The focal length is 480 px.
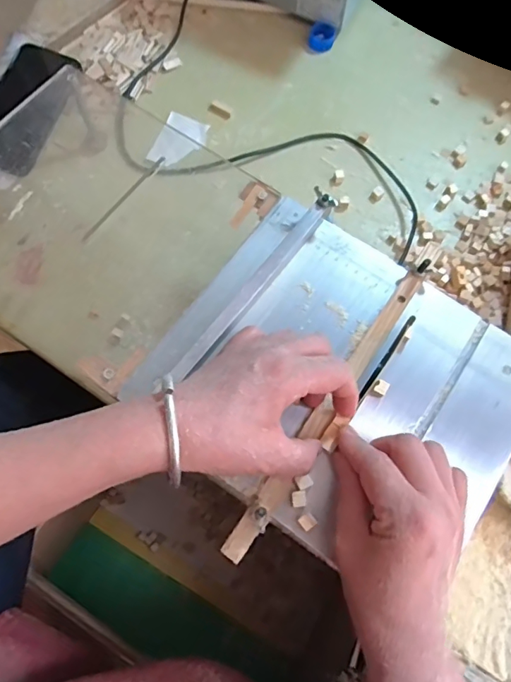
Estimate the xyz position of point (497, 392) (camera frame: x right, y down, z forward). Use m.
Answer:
(0.187, 0.040, 0.370)

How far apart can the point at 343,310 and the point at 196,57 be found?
0.41m

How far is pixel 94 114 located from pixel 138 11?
17.6 cm

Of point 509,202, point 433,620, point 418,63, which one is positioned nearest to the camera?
point 433,620

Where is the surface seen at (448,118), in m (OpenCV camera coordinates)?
(0.232, -0.267, 0.575)

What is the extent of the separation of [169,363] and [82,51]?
17.97 inches

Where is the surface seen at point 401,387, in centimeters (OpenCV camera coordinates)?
(11.3, 3.6, 37.0)

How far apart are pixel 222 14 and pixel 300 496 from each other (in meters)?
0.60

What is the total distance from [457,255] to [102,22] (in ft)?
1.69

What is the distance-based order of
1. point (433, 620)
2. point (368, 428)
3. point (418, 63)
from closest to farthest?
point (433, 620)
point (368, 428)
point (418, 63)

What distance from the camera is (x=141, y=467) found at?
10.64 inches

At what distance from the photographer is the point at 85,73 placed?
0.55m

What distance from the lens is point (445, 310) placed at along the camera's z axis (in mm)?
394

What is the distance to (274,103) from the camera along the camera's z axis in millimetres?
573

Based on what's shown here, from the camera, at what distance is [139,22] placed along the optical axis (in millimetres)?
597

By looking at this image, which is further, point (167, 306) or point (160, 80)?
point (160, 80)

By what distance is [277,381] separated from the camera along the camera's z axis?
290 mm

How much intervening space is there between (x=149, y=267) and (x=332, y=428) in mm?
196

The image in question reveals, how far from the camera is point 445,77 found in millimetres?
593

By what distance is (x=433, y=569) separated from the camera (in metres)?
0.26

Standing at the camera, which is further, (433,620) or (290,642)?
(290,642)

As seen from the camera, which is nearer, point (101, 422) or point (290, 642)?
point (101, 422)

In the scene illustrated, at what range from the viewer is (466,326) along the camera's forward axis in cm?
39.0
